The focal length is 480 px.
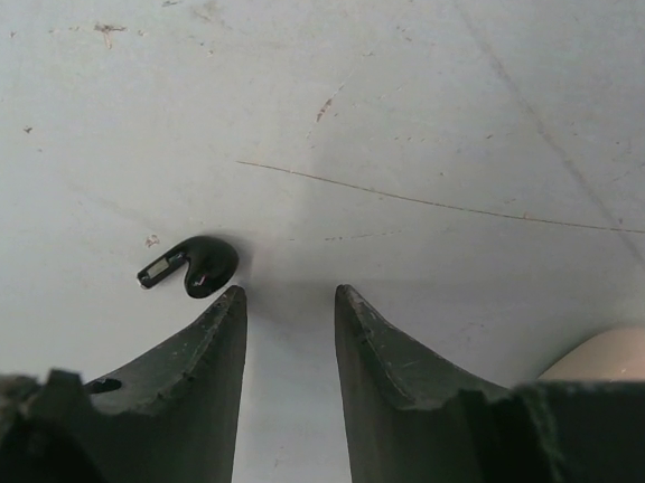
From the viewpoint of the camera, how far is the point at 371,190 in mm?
139

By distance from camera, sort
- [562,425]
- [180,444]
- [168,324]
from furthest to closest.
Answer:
1. [168,324]
2. [180,444]
3. [562,425]

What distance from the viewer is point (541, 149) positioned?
13.7 centimetres

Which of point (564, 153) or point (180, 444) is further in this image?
point (564, 153)

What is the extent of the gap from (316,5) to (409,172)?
51 mm

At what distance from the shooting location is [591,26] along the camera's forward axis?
4.90 inches

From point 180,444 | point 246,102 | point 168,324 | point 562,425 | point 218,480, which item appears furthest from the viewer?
point 168,324

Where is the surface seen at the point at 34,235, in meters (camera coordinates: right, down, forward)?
(-0.086, -0.002, 0.138)

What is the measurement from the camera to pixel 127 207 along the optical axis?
5.37 inches

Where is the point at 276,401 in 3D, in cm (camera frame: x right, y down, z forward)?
(-1.7, 5.7, 17.0)

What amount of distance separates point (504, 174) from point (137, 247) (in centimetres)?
10.9

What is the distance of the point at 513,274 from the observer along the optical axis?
6.05 inches

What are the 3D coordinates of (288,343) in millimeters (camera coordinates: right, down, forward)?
(-12, 34, 160)

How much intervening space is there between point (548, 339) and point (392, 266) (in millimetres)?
61

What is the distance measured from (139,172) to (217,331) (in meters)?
0.056

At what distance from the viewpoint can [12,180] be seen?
0.428 ft

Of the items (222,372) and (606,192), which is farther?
(606,192)

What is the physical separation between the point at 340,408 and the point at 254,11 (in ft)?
0.430

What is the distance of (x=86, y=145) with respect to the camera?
0.128m

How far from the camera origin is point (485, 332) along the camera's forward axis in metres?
0.162

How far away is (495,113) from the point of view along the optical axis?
132mm

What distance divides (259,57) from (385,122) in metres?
0.038

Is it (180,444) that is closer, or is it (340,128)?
(180,444)
